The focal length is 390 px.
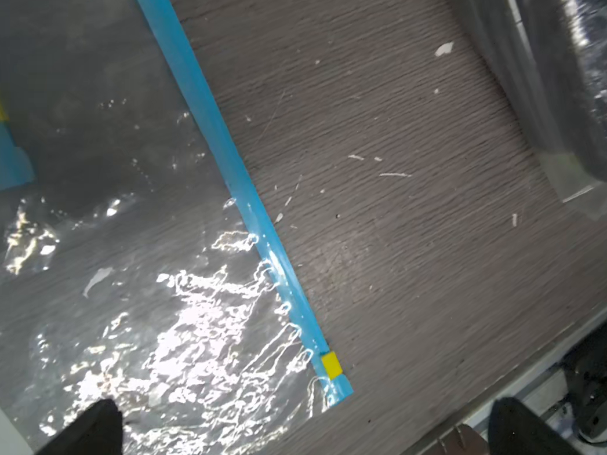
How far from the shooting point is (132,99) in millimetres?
162

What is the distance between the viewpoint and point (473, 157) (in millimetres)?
234

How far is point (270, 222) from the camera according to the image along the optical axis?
0.195m

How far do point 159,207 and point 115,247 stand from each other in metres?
0.025

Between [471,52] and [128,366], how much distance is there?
0.786 feet

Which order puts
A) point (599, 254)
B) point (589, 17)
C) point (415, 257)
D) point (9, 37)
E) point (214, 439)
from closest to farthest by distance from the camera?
point (9, 37), point (589, 17), point (214, 439), point (415, 257), point (599, 254)

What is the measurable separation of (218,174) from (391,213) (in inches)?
3.88

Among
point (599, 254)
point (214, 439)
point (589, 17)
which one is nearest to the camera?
point (589, 17)

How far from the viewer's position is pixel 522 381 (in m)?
0.281

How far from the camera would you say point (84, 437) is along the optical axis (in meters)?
0.084

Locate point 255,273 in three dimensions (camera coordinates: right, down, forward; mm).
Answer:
(-24, 21, 196)

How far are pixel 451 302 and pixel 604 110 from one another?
0.125 meters

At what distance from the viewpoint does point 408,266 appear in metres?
0.230

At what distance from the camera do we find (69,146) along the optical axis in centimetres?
15.7

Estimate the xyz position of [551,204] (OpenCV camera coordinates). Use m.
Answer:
(0.167, -0.015, 0.265)

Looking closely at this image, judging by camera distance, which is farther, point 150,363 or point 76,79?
point 150,363

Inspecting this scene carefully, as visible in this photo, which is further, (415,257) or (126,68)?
(415,257)

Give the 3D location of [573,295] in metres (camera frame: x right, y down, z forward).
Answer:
(0.195, 0.045, 0.287)

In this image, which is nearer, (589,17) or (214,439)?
(589,17)

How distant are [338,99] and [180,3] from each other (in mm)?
85

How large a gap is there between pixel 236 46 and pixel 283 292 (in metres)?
0.115

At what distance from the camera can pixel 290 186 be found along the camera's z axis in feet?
0.642

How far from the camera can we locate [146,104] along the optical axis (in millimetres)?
165
